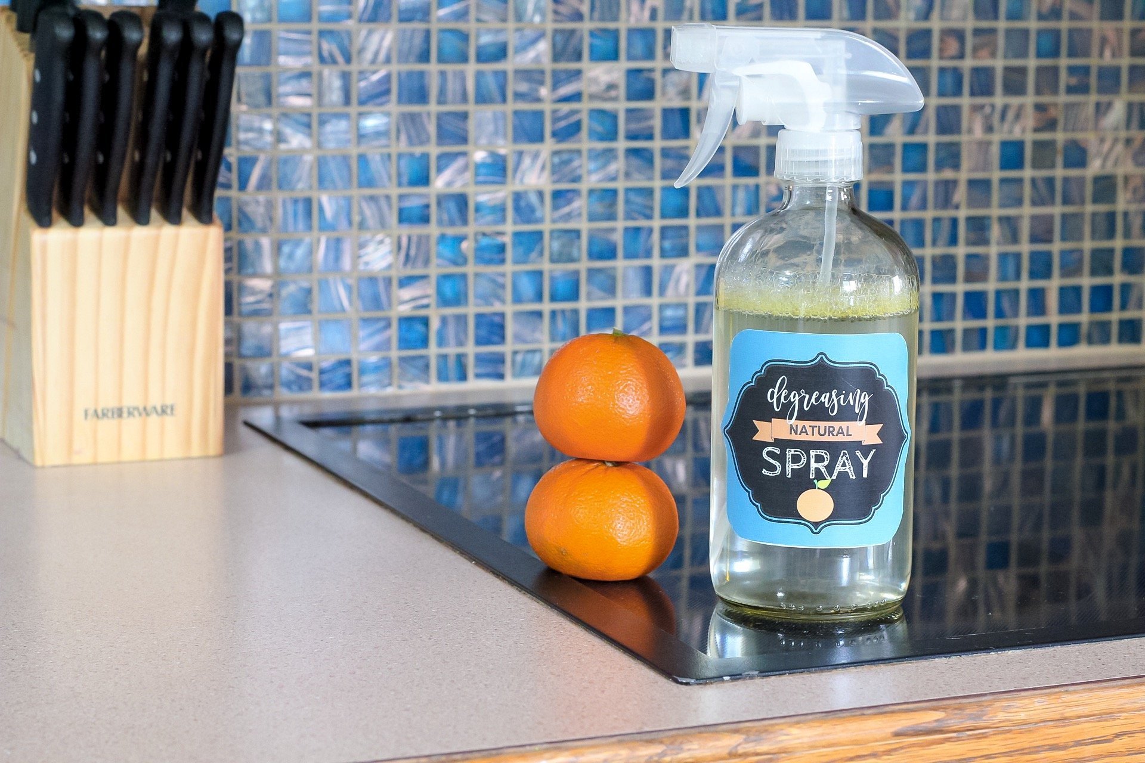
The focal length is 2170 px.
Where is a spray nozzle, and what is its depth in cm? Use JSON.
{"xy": [794, 93], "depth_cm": 79.5}
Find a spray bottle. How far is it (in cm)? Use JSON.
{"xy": [810, 331], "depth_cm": 79.6}
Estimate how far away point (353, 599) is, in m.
0.845
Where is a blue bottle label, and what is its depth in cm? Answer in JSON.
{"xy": [816, 437], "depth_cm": 78.9}
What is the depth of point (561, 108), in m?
1.308
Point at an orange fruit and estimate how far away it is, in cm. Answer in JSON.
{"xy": [609, 398], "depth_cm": 85.6}
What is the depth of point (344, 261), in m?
1.280
